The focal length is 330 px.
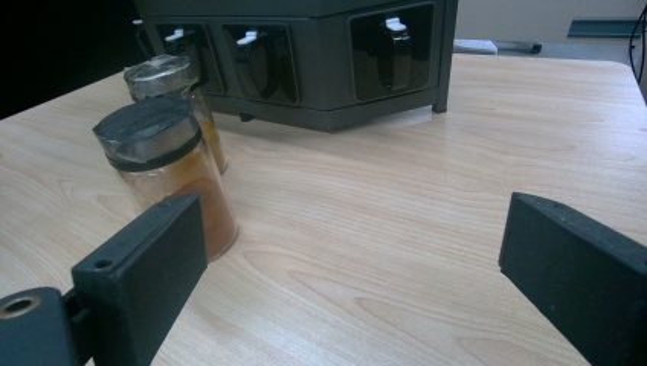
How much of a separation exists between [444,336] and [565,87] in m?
0.409

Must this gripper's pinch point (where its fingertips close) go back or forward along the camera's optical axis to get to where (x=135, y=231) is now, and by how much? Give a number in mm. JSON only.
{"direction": "back", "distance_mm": 42}

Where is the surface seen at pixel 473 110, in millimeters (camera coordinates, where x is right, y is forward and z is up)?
(188, 413, 91)

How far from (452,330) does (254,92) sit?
31.6 cm

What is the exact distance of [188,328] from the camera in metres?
0.216

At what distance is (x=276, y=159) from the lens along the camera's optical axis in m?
0.372

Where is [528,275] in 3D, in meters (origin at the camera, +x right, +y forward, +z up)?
(0.055, 0.088, -0.025)

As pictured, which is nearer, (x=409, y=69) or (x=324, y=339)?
(x=324, y=339)

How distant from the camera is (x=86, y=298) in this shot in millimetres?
59

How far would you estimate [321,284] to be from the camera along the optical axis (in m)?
0.234

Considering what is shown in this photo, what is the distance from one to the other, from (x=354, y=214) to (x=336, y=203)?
0.022 meters

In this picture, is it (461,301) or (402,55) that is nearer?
(461,301)

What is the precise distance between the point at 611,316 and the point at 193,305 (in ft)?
0.748

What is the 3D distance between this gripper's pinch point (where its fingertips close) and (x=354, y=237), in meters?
0.159

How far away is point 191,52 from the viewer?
0.416 metres

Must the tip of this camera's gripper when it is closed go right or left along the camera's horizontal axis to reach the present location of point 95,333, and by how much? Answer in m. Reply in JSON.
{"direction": "left", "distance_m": 0.051}

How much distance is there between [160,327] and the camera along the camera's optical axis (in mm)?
71

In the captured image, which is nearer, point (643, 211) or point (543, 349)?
point (543, 349)

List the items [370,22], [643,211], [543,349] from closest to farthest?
[543,349] → [643,211] → [370,22]

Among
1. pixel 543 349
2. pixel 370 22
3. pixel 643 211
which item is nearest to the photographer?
pixel 543 349

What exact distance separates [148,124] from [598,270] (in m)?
0.219

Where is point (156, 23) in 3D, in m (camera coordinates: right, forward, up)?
(-0.219, 0.434, 0.210)

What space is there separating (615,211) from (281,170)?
0.958 feet

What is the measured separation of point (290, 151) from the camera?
38.0cm

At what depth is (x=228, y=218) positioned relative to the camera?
0.864 ft

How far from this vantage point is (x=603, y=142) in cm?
33.2

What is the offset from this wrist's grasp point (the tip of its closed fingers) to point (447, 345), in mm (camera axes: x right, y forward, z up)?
(63, 79, -88)
